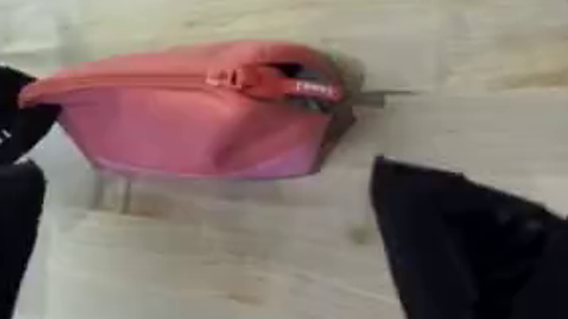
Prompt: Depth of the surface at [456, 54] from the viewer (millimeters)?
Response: approximately 411 mm

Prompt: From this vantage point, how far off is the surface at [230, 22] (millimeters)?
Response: approximately 509 mm

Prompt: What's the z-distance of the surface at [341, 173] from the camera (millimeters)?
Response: approximately 443 mm

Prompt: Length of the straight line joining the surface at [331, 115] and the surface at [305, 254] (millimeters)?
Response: approximately 86 mm

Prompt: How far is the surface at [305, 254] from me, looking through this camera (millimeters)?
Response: approximately 450 mm

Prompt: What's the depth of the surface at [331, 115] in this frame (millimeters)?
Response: approximately 447 mm

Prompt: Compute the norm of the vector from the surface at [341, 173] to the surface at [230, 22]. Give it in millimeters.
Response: approximately 144 mm

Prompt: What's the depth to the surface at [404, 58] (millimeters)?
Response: approximately 428 mm

